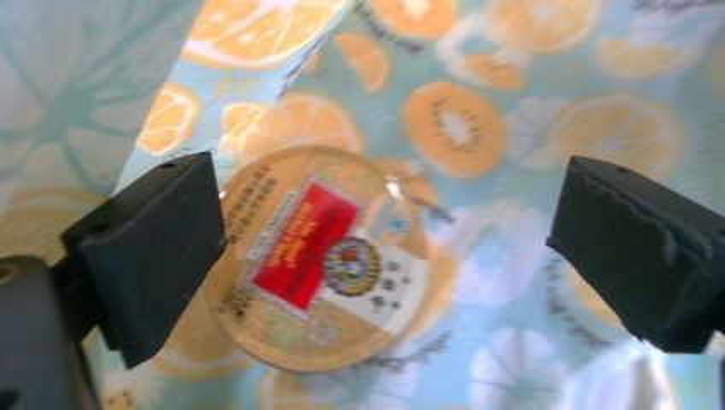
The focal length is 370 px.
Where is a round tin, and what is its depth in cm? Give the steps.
Position in the image: (320, 257)
Endpoints: (298, 369), (341, 151)
Size in the image = √((341 − 298)² + (369 − 151)²) = 222 px
True size ≈ 6.9 cm
Depth = focal length × true size ÷ size in the image = 370 × 6.9 ÷ 222 = 11.5 cm
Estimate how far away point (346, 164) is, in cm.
12.6
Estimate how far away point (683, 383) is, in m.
0.142
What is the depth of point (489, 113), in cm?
16.9
